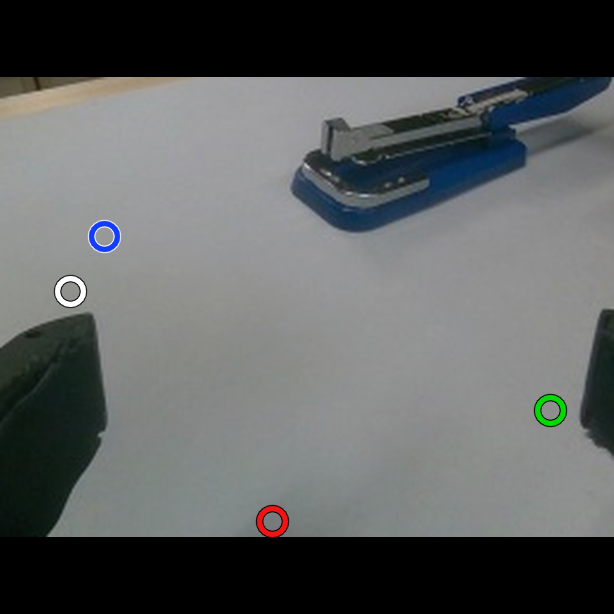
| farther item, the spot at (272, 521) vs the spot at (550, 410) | the spot at (550, 410) |
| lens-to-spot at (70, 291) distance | 20.7 centimetres |
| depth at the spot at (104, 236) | 23.6 centimetres |
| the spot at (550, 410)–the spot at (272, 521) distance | 9.8 centimetres |
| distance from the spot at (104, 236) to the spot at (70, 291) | 3.9 centimetres |
